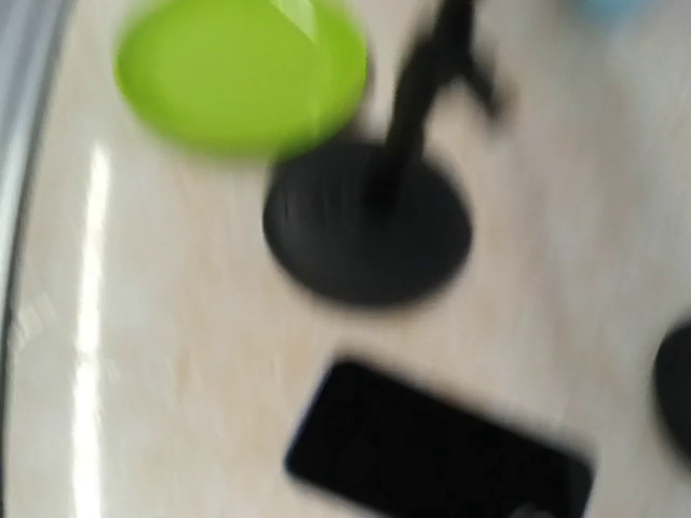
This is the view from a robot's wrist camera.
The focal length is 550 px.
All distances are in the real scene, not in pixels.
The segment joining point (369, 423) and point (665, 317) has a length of 19.2 cm.
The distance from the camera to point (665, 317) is 30.0 cm.
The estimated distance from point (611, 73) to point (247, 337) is 32.2 cm.
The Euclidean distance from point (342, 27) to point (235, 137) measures 10.4 cm.
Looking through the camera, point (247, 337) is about 26.6 cm away.
